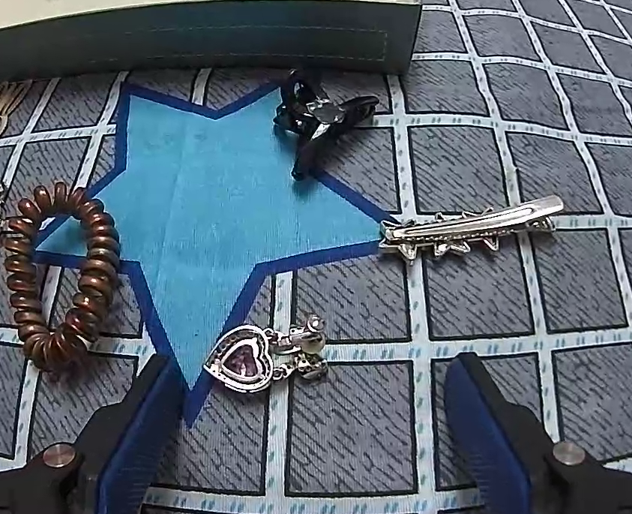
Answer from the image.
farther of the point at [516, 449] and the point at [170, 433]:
the point at [170, 433]
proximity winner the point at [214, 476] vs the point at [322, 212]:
the point at [214, 476]
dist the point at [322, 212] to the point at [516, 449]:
9.5 cm
